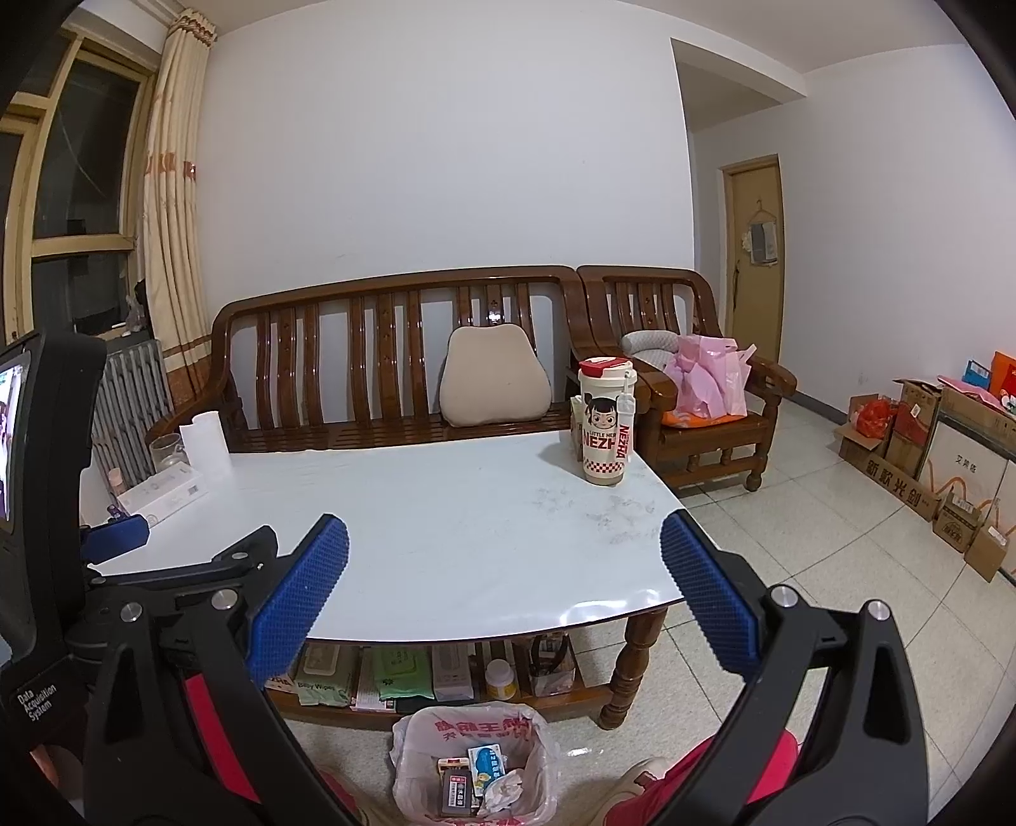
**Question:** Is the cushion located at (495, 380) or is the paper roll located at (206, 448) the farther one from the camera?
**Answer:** cushion

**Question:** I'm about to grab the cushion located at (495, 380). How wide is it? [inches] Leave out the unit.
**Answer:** 15.2

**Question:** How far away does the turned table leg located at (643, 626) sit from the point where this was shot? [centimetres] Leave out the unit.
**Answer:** 47.8

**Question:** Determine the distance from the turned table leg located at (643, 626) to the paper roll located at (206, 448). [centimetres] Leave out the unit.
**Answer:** 84.5

